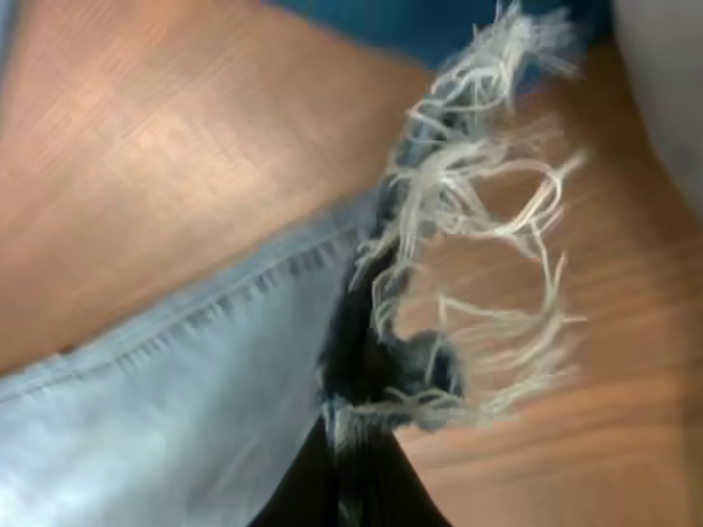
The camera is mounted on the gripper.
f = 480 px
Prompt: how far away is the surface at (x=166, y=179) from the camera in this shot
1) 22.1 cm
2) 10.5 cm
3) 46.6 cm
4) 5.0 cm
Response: 1

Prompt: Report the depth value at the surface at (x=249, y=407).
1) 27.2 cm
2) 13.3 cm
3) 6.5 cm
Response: 1

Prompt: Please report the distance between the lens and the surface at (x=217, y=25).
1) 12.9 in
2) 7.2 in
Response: 2

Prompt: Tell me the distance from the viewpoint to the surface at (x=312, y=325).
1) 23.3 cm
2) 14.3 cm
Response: 1

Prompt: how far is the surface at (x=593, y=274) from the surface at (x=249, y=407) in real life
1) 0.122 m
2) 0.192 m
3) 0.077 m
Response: 2

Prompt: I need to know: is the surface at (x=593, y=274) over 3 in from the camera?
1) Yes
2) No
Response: 1

